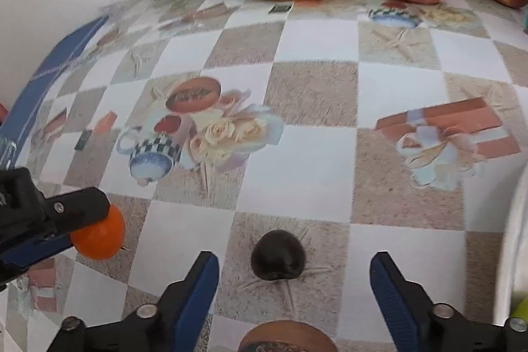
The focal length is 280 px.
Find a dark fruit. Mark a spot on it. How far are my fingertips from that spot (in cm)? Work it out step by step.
Where the fingertips would meet: pixel (294, 261), depth ≈ 12.9 cm
Dark fruit: pixel (278, 255), depth ≈ 12.4 cm
Ahead = object depth - fingertip depth = 12.4 - 12.9 = -0.5 cm
Right of the fingertips ≈ -0.7 cm
Down from the fingertips ≈ -0.4 cm
Total distance = sqrt(ahead^2 + right^2 + down^2) = sqrt((-0.5)^2 + (-0.7)^2 + (-0.4)^2) = 0.9 cm
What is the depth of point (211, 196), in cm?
16.6
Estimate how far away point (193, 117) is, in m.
0.20
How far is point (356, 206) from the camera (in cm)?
14.7
